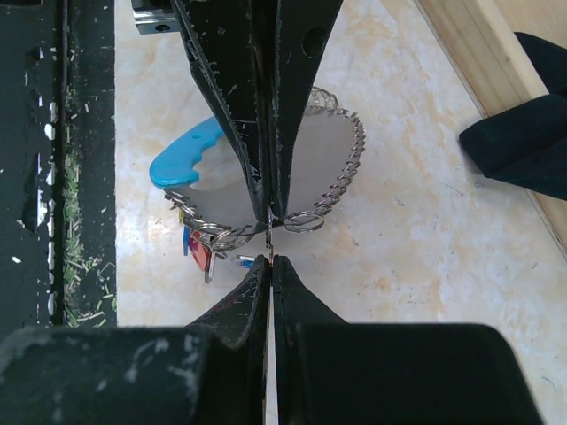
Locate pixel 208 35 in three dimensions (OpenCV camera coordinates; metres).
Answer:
(-0.020, -0.048, 0.093)

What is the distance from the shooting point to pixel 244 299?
0.095 meters

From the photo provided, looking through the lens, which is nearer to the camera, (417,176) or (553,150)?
(553,150)

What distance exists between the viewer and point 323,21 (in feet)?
0.316

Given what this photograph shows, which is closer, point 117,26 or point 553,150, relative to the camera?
point 553,150

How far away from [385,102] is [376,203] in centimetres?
9.1

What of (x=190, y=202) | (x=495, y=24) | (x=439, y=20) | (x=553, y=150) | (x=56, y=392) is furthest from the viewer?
(x=439, y=20)

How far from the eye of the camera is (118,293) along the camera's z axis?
0.252 meters

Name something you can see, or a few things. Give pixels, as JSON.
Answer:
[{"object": "keyring", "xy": [342, 168]}]

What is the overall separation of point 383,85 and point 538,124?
0.125 m

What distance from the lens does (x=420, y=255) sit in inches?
11.70

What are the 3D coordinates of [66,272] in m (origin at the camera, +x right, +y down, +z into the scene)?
(-0.165, 0.043, 0.260)

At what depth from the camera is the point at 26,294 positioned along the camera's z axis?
0.239 m

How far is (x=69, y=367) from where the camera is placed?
1.46 inches

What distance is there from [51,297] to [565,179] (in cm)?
38.6

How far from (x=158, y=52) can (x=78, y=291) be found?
0.646 ft

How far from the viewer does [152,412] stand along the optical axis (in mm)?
36

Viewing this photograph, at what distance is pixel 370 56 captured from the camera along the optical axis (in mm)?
308
